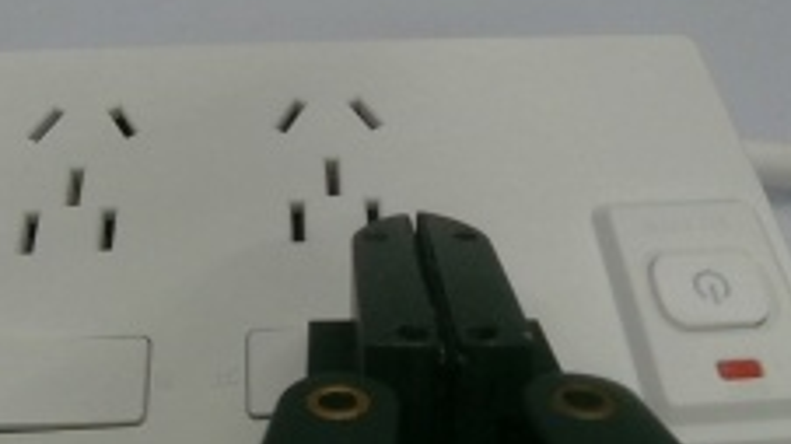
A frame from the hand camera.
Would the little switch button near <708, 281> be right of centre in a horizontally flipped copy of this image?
no
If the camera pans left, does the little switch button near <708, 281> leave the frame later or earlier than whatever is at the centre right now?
earlier
